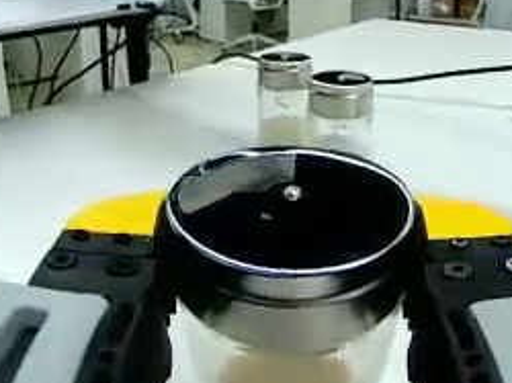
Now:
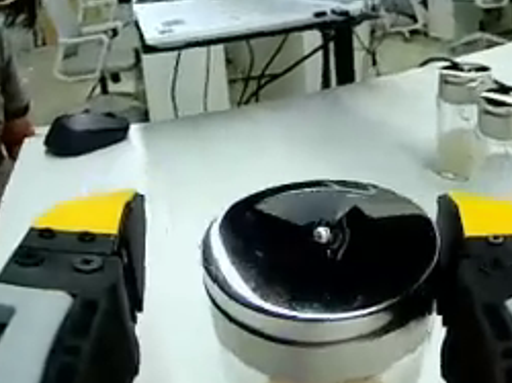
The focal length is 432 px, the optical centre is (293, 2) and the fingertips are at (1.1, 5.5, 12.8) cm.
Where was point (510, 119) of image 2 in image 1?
[342, 99]
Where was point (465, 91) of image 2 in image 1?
[289, 77]
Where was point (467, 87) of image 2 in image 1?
[290, 73]
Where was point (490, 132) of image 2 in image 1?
[323, 112]
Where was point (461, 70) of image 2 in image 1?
[279, 59]
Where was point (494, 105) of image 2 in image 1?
[324, 87]
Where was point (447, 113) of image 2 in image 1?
[267, 101]
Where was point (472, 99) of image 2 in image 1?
[297, 84]
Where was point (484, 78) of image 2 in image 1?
[304, 66]
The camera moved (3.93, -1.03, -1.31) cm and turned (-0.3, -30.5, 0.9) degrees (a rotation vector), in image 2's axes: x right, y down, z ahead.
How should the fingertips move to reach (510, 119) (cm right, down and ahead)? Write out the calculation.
In image 1: (342, 99)
Lens distortion: too large to triangulate
Depth ≈ 23.6 cm
Right of the camera ≈ 13.4 cm
Down from the camera ≈ 7.3 cm
Offset = (right, down, depth) − fingertips = (13.4, 7.3, 23.6) − (1.1, 5.5, 12.8) = (12.3, 1.8, 10.8) cm
Would the fingertips close on that exact spot? no
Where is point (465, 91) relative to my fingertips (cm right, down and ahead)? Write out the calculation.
In image 1: (289, 77)
Lens distortion: too large to triangulate
Depth ≈ 30.7 cm
Right of the camera ≈ 13.2 cm
Down from the camera ≈ 6.8 cm
Offset = (right, down, depth) − fingertips = (13.2, 6.8, 30.7) − (1.1, 5.5, 12.8) = (12.1, 1.3, 17.9) cm
Would the fingertips close on that exact spot? no
